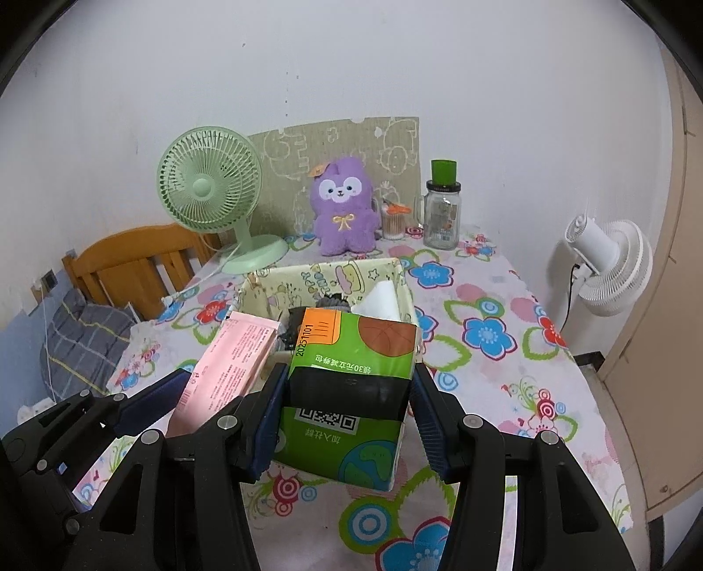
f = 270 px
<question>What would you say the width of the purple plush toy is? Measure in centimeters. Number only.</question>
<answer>12.6</answer>
